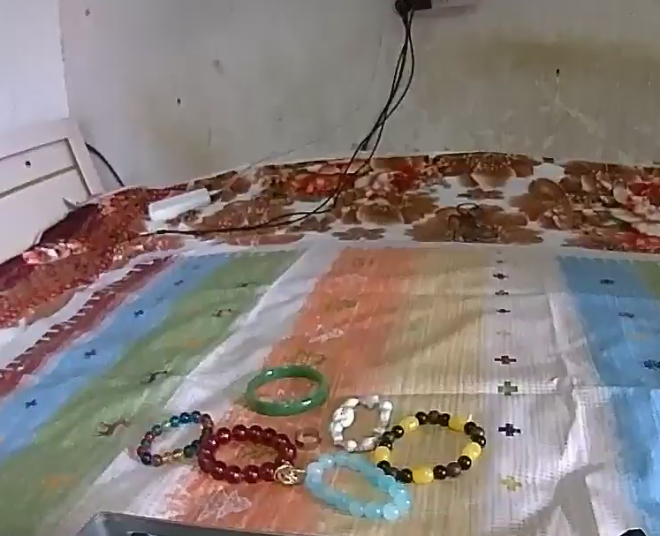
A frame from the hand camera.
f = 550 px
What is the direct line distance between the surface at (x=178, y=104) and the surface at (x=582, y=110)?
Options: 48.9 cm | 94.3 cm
94.3 cm
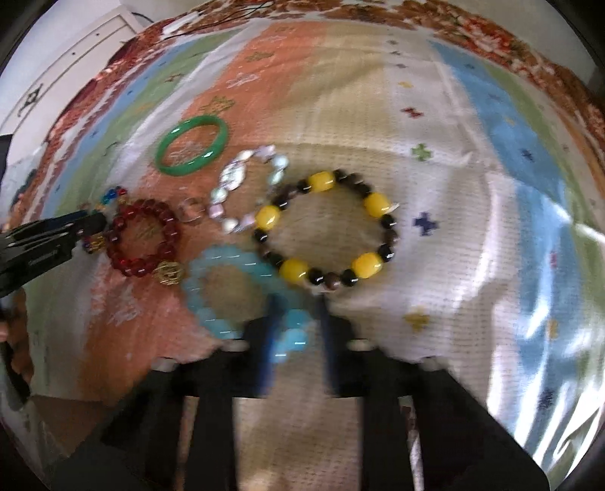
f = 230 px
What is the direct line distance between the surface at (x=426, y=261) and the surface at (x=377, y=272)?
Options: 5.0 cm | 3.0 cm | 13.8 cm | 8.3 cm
3.0 cm
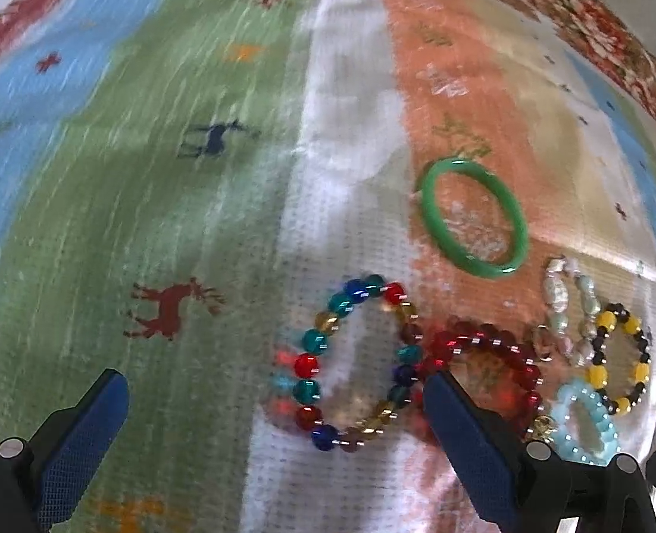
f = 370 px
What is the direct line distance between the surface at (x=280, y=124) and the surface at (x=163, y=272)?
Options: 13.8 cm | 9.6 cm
9.6 cm
